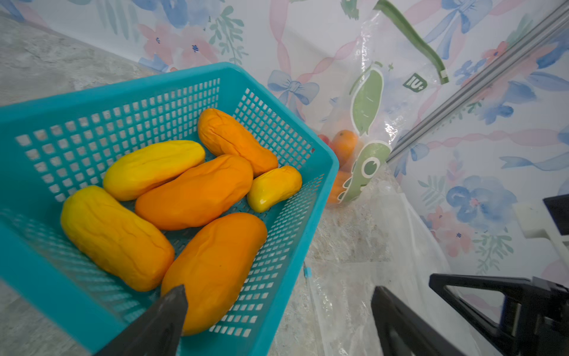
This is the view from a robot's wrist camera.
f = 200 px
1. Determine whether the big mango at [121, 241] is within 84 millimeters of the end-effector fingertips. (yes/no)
No.
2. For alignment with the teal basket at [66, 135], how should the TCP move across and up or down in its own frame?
197 millimeters to the left, 41 millimeters up.
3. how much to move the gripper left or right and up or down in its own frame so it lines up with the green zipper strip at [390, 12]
152 millimeters to the right, 158 millimeters up.
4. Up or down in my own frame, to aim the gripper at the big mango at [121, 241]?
Down.
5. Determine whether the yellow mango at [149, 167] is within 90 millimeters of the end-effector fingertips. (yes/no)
No.
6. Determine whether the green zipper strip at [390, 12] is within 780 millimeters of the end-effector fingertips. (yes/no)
Yes.
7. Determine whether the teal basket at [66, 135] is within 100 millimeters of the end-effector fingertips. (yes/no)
No.
